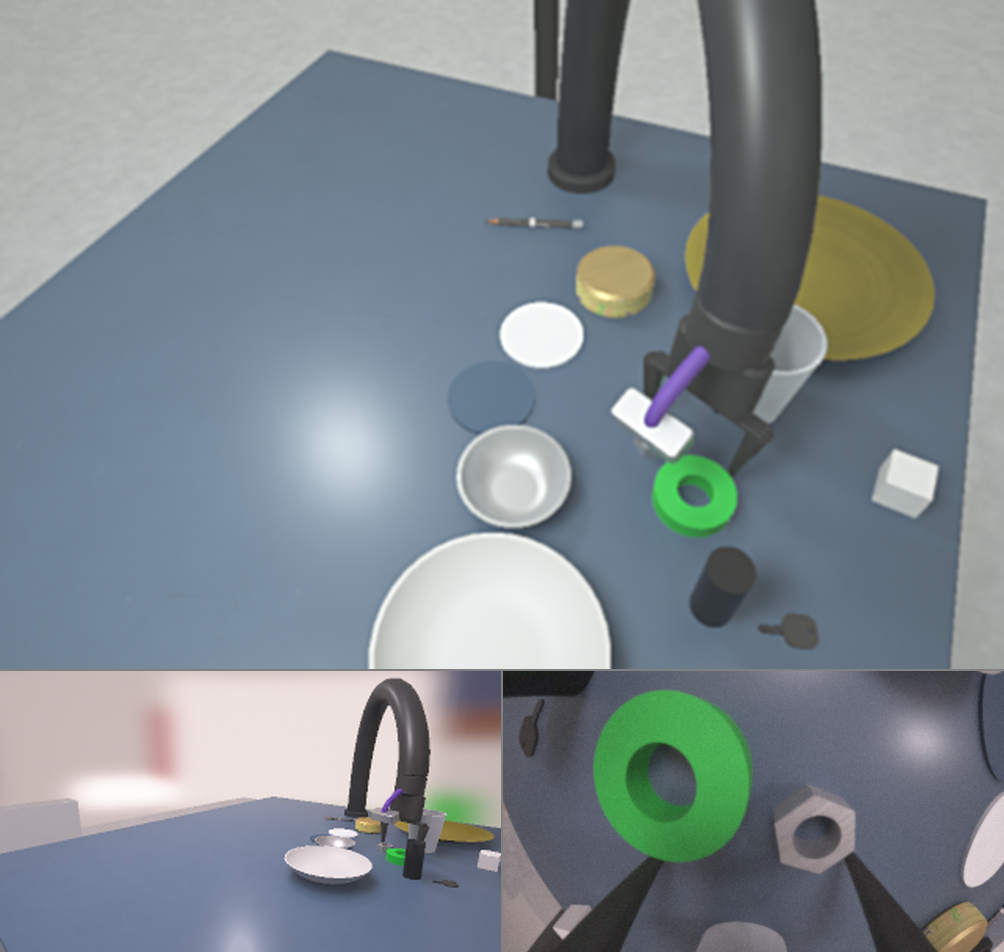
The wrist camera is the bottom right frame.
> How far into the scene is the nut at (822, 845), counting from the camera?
approximately 9.6 cm
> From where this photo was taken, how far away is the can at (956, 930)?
approximately 10.0 cm
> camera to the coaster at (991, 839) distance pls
approximately 9.3 cm
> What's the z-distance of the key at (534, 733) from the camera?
approximately 8.7 cm
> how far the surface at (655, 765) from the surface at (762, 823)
approximately 5.8 cm
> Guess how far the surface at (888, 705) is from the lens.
approximately 7.6 cm
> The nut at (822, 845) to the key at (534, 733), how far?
approximately 19.1 cm
